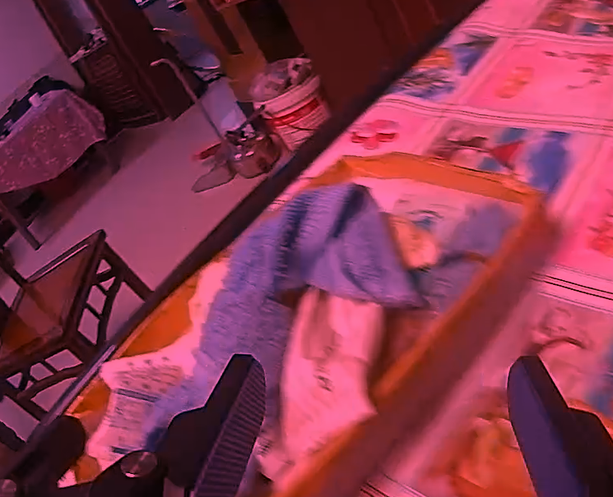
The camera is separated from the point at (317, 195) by 281 mm.
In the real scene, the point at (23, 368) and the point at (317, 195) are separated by 1215 mm, point to point.
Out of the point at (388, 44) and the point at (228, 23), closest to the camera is the point at (388, 44).
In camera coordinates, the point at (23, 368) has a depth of 1164 mm.
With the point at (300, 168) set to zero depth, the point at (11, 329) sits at 813 mm.
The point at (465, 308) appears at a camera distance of 218 mm.
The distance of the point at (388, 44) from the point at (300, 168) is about 1217 mm.
